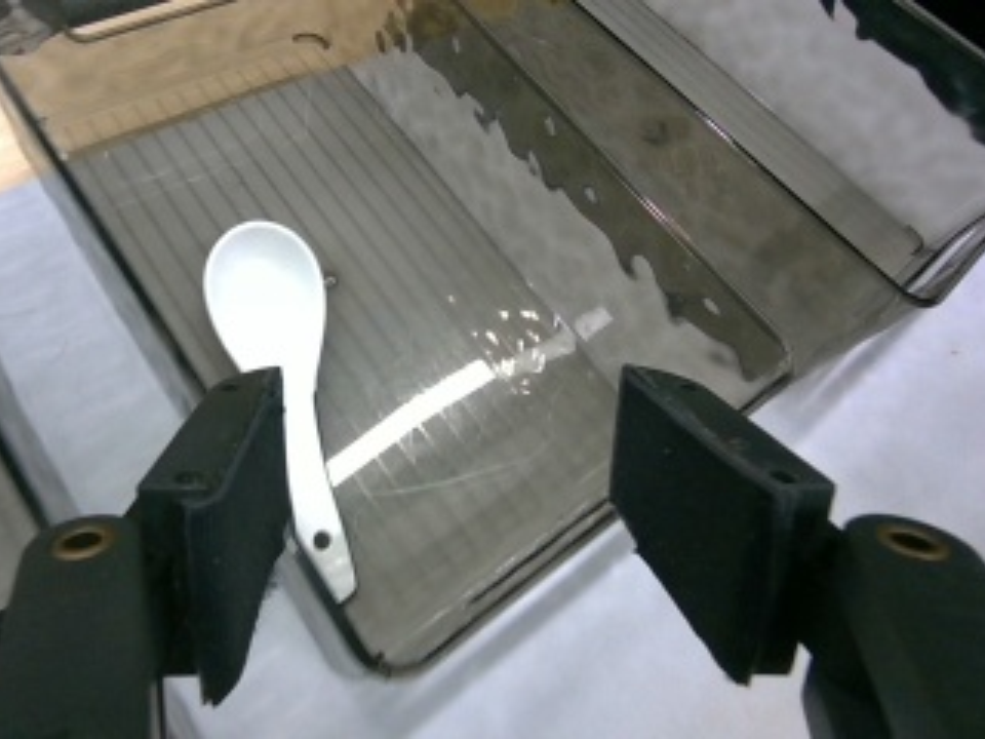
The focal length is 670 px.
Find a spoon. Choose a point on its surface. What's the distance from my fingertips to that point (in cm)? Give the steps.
Where the fingertips would meet: pixel (453, 414), depth ≈ 11.4 cm
Spoon: pixel (263, 281), depth ≈ 23.8 cm
Ahead = object depth − fingertip depth = 23.8 − 11.4 = 12.4 cm
Right of the fingertips ≈ -5.7 cm
Down from the fingertips ≈ -3.9 cm
Straight-line distance = √(ahead² + right² + down²) = √(12.4² + (-5.7)² + (-3.9)²) = 14.2 cm
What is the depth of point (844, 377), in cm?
29.6
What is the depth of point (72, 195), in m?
0.180
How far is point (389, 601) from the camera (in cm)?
21.9
